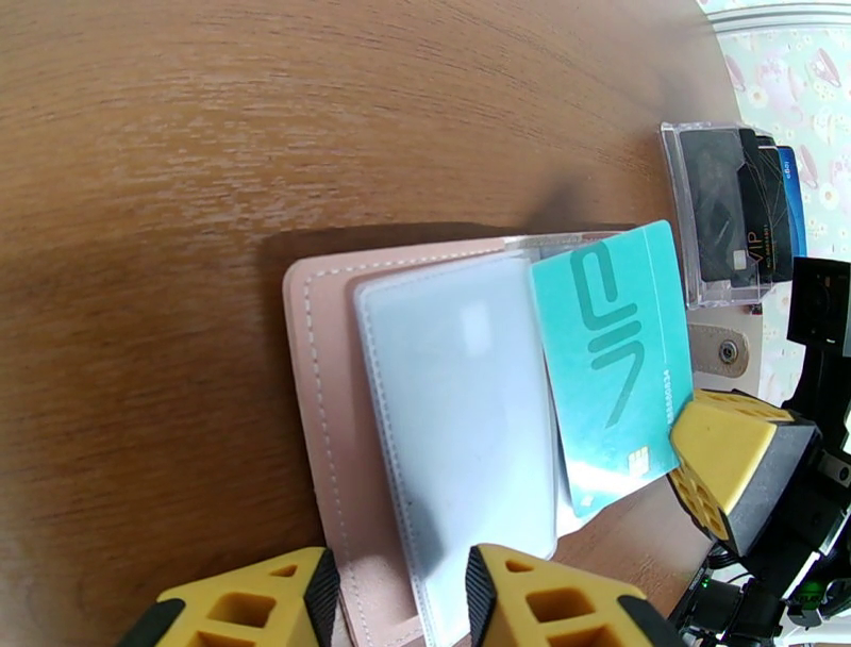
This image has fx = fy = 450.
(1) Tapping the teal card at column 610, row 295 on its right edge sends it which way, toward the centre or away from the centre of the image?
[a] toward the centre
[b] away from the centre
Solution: [a] toward the centre
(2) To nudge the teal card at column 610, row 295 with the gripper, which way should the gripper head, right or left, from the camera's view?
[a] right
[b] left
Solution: [a] right
